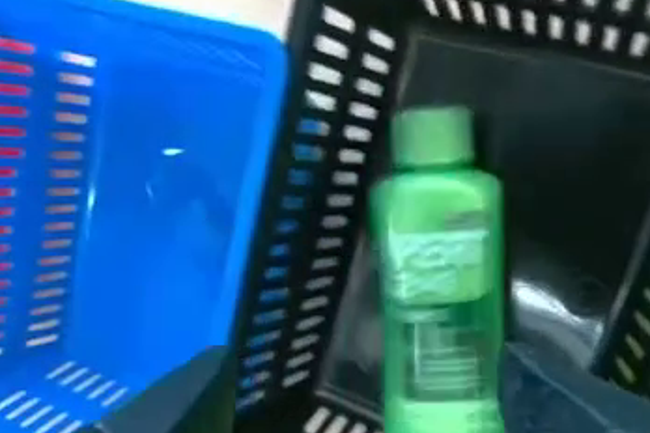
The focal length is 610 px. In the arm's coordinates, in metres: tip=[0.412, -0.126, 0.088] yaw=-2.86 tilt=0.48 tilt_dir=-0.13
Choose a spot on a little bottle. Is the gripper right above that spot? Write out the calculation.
Little bottle: at (438, 279)
Spot straight below the gripper: (467, 307)
Gap right in the picture ≈ -0.008 m
Gap up in the picture ≈ 0.008 m
Picture right, in the arm's axes = (cos(yaw), sin(yaw)) = (cos(-2.86), sin(-2.86)) = (-0.961, -0.278)
Picture up, in the arm's axes = (-sin(yaw), cos(yaw)) = (0.278, -0.961)
Move = gap right * picture right + gap up * picture up = -0.008 * (-0.961, -0.278) + 0.008 * (0.278, -0.961) = (0.010, -0.005) m
New position = tip + move = (0.412, -0.126) + (0.010, -0.005) = (0.422, -0.131) m
Length of the move = sqrt(0.010^2 + (-0.005)^2) = 0.011 m
Lined up (within 0.02 m)? 0.011 < 0.02, so yes
